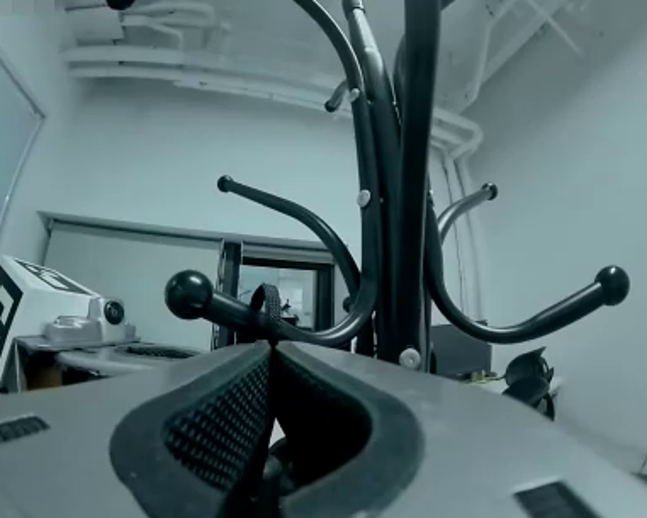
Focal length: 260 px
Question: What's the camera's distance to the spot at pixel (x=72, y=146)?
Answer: 48 in

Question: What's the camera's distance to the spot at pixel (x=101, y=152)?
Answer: 52 in

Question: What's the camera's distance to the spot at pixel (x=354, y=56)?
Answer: 7 in

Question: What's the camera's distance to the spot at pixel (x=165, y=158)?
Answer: 59 in

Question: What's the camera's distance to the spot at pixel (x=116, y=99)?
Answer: 55 in

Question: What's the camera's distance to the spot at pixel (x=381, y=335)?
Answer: 6 in

